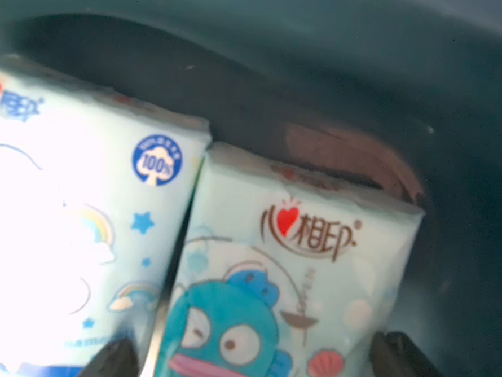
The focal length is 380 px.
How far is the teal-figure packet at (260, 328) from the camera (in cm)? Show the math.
Physical size ≈ 4.8 cm
Endpoints: (170, 303), (368, 360)
Apparent size = √((368 − 170)² + (360 − 303)²) = 206 px
Distance from the camera = focal length × physical size / apparent size = 380 × 4.8 / 206 = 8.9 cm
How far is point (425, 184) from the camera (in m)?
0.11
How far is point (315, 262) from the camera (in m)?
0.09
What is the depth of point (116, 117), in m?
0.08
